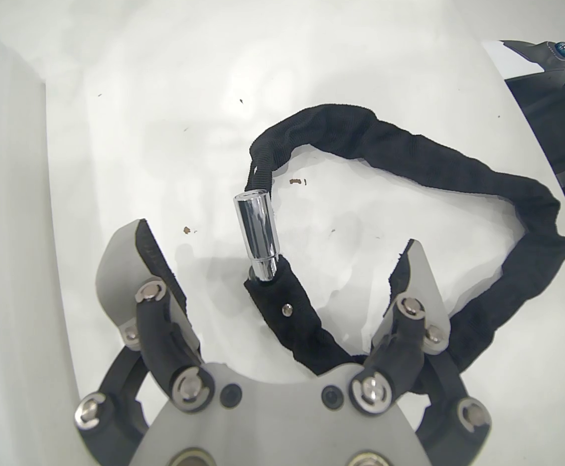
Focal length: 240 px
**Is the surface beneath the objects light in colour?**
Yes, the surface is white or nearly white.

**Distance between point (391, 267) and point (119, 16) please
I need it in inches. Use a full sentence.**
The actual distance between point (391, 267) and point (119, 16) is close to 12.2 inches.

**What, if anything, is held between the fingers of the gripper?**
The gripper's fingers are open and do not appear to be grasping anything.

**The black fabric sleeve at (477, 180) and point (89, 42): distance, in inches? Use a full sentence.**
A string stretched from the black fabric sleeve at (477, 180) to point (89, 42) would measure 13.0 inches.

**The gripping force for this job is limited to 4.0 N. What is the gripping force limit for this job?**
The gripping force limit is 4.0 N.

**what is distance of point (89, 42) to the camera
I need it in inches. Use a full sentence.**
From where the picture was taken, point (89, 42) is about 7.4 inches away.

**Quick sanity check: point (535, 63) more than 50 inches out from the camera? True or false?**
false

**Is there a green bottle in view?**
No, there is not.

